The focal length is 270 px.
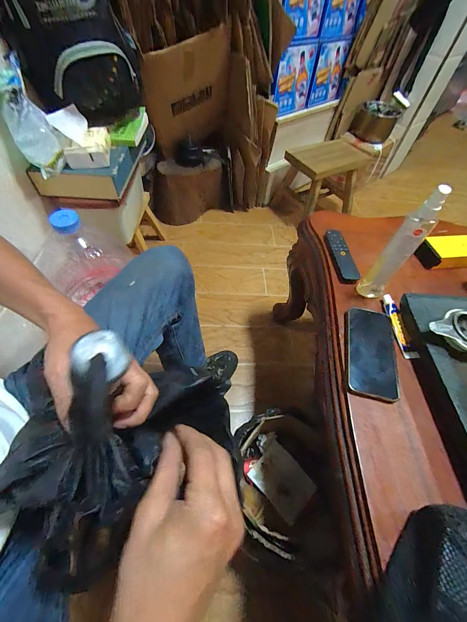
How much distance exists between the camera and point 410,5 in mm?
1109

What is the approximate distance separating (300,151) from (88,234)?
98.0 cm

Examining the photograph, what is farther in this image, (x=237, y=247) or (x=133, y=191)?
(x=237, y=247)

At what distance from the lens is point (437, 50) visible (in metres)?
1.192

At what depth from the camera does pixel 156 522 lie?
0.193m

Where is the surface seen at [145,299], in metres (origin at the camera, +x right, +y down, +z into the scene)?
(-0.153, -0.023, 0.472)

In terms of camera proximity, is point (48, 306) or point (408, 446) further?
point (408, 446)

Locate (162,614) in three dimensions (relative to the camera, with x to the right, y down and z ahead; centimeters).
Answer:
(-4.2, 18.0, 16.8)

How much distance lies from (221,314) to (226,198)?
24.91 inches

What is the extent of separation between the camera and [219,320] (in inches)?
39.28

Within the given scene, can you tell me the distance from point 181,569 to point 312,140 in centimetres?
164.2

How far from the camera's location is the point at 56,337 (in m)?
0.278

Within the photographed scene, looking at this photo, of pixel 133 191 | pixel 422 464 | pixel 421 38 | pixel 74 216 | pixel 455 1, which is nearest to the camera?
pixel 422 464

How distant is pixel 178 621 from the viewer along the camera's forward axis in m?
0.169

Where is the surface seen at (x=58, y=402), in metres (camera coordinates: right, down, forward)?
(-0.158, 0.082, 0.249)

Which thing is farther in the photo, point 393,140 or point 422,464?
point 393,140

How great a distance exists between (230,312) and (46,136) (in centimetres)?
71.7

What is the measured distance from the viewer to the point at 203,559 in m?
0.178

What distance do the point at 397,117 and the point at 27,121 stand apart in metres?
1.602

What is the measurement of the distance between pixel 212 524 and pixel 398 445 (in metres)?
0.311

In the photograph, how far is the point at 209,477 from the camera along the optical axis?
0.202m

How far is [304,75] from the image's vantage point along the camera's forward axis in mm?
1101

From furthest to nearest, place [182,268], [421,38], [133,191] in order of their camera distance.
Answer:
[421,38], [133,191], [182,268]
